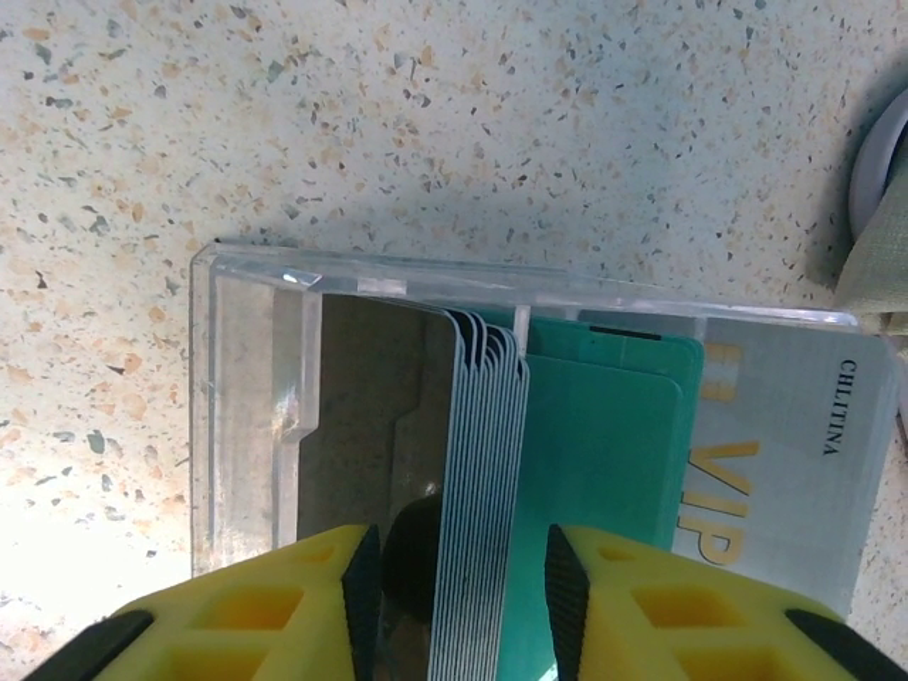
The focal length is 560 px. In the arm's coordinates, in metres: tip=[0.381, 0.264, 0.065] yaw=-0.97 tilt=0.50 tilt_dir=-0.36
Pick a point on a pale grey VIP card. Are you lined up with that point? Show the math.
Pale grey VIP card: pixel (795, 454)
Where the gripper would land: (464, 552)
Error right in the image ≈ 0.060 m
Error up in the image ≈ 0.013 m
Image right, in the arm's axes = (cos(yaw), sin(yaw)) = (cos(-0.97), sin(-0.97)) = (0.565, -0.825)
Image up, in the arm's axes = (-sin(yaw), cos(yaw)) = (0.825, 0.565)
Move = error right × image right + error up × image up = 0.060 × (0.565, -0.825) + 0.013 × (0.825, 0.565) = (0.045, -0.042) m
Goal = tip + move = (0.381, 0.264) + (0.045, -0.042) = (0.426, 0.222) m
Distance to move = √(0.045² + (-0.042)²) = 0.062 m
Lined up (within 0.02 m)? 0.062 ≥ 0.02, so no
